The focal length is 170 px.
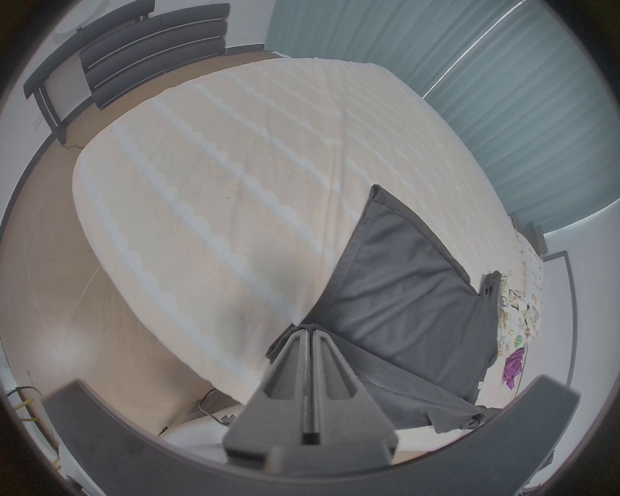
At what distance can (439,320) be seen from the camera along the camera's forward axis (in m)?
0.220

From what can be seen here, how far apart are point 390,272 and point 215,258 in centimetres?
20.7

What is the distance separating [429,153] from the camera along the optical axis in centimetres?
38.0

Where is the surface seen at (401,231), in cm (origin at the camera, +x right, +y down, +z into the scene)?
(13.9, -2.6, 23.1)

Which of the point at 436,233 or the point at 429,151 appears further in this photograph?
the point at 429,151

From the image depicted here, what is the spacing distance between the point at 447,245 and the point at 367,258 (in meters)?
0.228

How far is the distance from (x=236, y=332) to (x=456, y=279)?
0.379m

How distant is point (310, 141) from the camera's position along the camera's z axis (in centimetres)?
23.7

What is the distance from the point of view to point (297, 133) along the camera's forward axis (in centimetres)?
23.5

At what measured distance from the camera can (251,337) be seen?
0.469 ft

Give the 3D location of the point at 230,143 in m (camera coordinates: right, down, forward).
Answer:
(-0.106, -0.142, 0.192)

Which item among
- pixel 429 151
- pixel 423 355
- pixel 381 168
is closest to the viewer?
pixel 423 355

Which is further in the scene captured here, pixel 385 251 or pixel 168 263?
pixel 385 251

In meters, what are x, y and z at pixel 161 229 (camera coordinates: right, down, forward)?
(-0.153, -0.020, 0.139)

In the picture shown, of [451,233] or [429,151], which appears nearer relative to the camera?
[451,233]

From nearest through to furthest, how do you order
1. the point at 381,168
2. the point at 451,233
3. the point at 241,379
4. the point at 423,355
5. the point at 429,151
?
the point at 241,379, the point at 423,355, the point at 381,168, the point at 451,233, the point at 429,151

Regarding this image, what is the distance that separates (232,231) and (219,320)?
0.289 feet

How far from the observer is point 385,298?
0.193m

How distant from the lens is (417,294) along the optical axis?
0.693 ft

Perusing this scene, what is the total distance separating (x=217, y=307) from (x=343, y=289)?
0.130 meters

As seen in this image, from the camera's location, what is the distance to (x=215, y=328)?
0.135 metres

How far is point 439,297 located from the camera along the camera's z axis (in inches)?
9.10

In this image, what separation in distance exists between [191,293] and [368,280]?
0.191m
